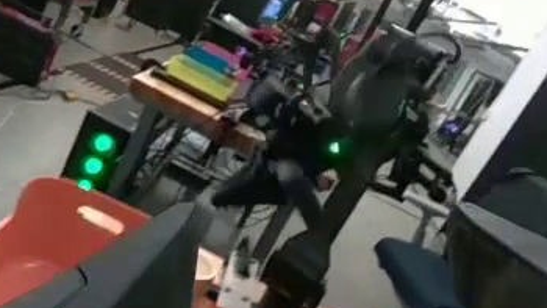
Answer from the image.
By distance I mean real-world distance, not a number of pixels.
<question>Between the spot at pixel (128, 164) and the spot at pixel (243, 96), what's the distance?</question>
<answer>About 50.7 cm</answer>
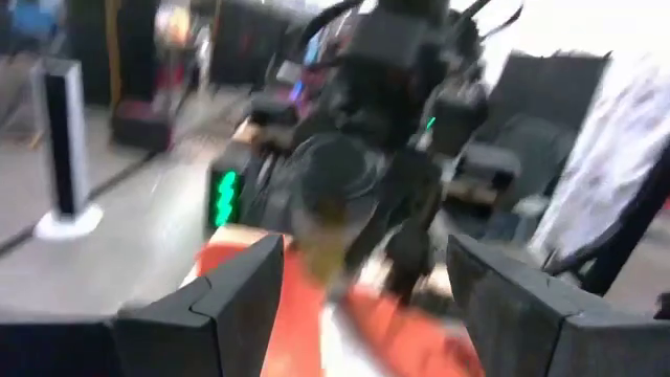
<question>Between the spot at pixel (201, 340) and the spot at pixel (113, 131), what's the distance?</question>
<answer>About 364.7 cm</answer>
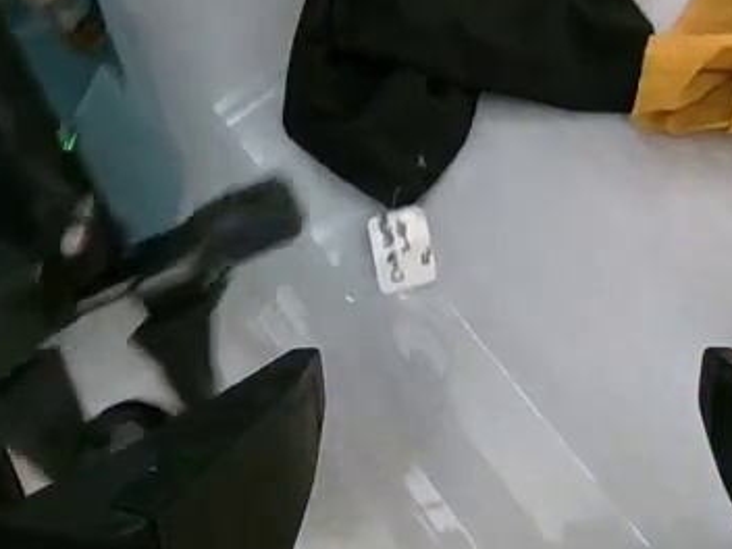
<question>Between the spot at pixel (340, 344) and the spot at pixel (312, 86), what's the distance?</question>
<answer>About 17.0 cm</answer>
